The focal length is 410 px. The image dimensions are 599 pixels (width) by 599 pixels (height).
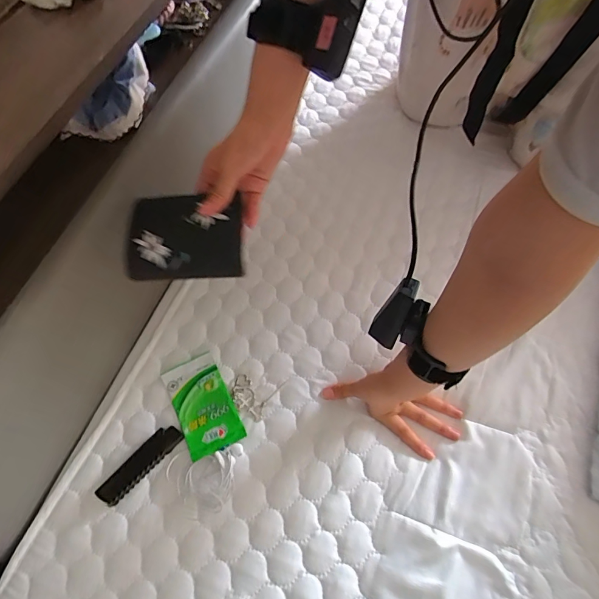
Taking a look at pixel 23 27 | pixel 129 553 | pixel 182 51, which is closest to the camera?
pixel 23 27

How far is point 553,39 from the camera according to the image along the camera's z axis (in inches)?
19.23

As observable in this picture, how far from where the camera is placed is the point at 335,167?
0.667 m

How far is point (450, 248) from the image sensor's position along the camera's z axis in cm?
60.2

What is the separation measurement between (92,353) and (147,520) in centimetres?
19.8

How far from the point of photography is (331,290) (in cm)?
56.9

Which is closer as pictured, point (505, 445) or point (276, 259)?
point (505, 445)

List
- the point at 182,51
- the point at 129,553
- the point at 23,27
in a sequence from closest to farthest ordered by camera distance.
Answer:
the point at 23,27, the point at 129,553, the point at 182,51

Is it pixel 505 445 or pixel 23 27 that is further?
pixel 505 445

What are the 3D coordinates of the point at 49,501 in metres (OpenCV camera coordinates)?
(-0.283, 0.229, 0.460)

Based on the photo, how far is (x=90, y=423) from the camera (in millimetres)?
499

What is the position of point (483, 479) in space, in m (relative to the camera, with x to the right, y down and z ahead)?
(0.209, 0.204, 0.461)

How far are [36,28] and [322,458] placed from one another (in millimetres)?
534

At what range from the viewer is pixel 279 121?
15.20 inches

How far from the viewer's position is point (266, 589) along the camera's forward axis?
1.383 feet

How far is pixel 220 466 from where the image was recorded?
18.36 inches

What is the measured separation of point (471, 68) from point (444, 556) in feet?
2.150

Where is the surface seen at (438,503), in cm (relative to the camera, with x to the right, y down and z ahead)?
(15.6, 22.8, 45.3)

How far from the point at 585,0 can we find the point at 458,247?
0.306 m

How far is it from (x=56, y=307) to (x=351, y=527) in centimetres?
39.2

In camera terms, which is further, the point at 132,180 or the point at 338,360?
the point at 338,360

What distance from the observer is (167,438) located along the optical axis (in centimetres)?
47.6

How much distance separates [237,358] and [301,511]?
0.640 ft
